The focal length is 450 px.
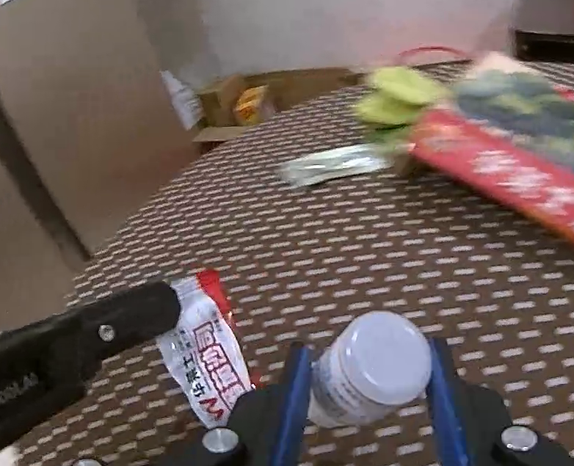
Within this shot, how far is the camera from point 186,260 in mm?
278

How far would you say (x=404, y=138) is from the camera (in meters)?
0.28

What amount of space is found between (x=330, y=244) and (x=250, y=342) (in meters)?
0.07

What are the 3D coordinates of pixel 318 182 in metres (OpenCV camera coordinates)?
(0.021, -0.033, 0.299)

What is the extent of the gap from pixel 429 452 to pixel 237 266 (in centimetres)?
15.1

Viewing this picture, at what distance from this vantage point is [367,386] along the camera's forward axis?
102 mm

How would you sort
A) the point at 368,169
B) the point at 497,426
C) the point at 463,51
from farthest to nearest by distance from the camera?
the point at 463,51
the point at 368,169
the point at 497,426

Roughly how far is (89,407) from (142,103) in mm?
955

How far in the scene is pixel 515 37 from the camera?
614 millimetres

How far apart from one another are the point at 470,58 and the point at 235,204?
0.98 m

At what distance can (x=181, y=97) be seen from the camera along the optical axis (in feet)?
4.48

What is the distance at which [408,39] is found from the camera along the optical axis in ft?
3.58

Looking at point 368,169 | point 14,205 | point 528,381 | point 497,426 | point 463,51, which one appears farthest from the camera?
point 463,51

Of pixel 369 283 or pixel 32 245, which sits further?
pixel 32 245

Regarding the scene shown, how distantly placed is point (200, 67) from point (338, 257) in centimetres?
141.9

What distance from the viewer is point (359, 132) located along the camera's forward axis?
0.34 meters

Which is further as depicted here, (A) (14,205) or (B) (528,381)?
(A) (14,205)

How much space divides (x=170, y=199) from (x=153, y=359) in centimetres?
15.4

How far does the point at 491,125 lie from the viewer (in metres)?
0.21

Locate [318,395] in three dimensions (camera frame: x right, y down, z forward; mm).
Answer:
(8, 45, 120)

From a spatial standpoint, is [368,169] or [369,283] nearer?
[369,283]

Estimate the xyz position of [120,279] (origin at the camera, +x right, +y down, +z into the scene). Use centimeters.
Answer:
(-11.0, 3.0, 28.3)

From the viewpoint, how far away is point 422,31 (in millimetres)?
1056
